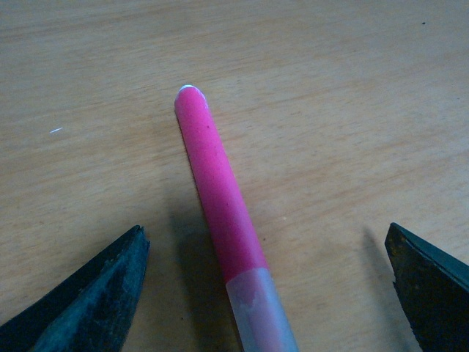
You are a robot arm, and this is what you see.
The remaining forward travel before the fingers are even with the pink marker at (x=219, y=191) is 1.7 centimetres.
Seen from the wrist camera, the pink marker at (x=219, y=191) is offset from the fingertips by 1.5 centimetres left.
